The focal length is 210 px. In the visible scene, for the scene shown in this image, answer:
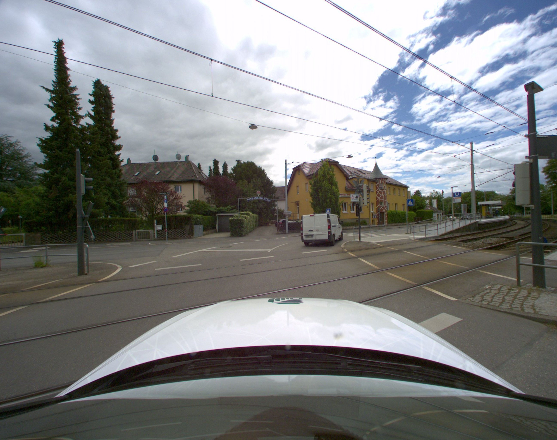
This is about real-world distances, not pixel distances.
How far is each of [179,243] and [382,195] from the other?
31597 mm

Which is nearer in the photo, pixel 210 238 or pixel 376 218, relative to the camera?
pixel 210 238

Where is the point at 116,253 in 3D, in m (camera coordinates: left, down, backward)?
(9.54, 1.98, -11.96)

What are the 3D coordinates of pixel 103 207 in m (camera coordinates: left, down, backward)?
(15.96, -1.02, -18.57)

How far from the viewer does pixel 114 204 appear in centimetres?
1930

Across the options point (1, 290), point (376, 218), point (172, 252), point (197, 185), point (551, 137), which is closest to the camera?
point (551, 137)

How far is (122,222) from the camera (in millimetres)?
18038

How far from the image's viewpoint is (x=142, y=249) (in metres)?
13.6

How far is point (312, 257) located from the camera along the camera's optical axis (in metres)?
8.62

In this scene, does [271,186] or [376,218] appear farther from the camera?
[271,186]

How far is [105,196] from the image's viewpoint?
1859cm

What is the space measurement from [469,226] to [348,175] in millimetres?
15511

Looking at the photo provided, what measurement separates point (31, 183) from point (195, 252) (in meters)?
39.0

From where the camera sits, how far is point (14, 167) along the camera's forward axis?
104 ft

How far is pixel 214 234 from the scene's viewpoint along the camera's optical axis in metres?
24.3

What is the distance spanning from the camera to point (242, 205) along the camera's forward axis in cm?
3331

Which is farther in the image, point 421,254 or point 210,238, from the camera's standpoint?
point 210,238

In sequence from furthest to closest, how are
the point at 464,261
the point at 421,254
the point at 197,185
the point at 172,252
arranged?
1. the point at 197,185
2. the point at 172,252
3. the point at 421,254
4. the point at 464,261

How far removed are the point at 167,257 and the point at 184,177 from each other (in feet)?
80.4

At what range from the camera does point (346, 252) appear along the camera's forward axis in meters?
9.68

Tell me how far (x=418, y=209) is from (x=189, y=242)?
1928 inches

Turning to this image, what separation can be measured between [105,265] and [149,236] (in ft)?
37.4

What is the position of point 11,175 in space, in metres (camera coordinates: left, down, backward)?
(42.08, -6.58, -32.42)
